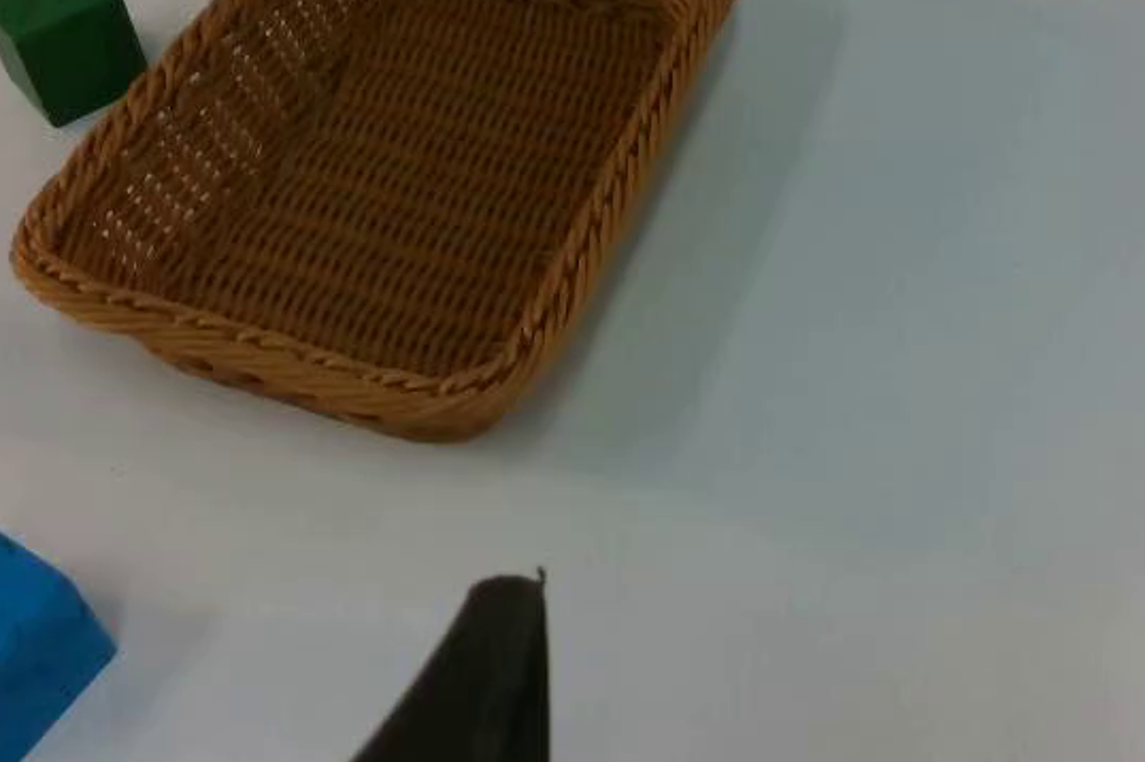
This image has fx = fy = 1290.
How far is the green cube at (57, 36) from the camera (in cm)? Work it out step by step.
Real size ≈ 5.9 cm
Edge pixels: (2, 62), (124, 6)
Apparent size = sqrt((124 - 2)^2 + (62 - 6)^2) = 134 px
Depth = focal length * real size / apparent size = 1290 * 5.9 / 134 = 56.8 cm
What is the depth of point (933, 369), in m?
0.481
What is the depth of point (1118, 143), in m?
0.554
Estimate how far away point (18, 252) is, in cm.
44.2
